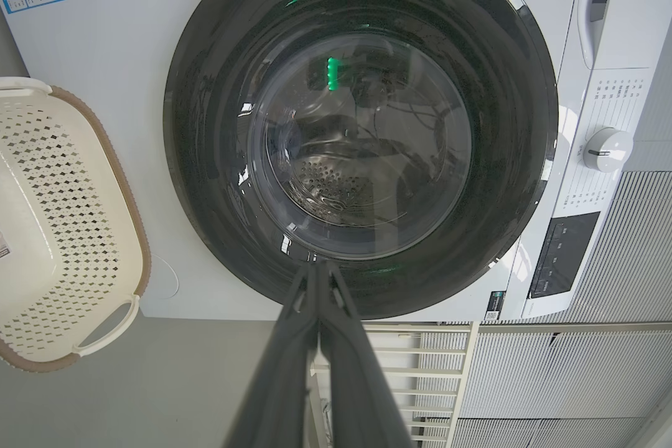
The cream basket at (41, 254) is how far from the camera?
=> 40.6 cm.
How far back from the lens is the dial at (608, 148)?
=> 32.6 cm.
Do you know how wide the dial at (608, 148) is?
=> 5.0 cm.
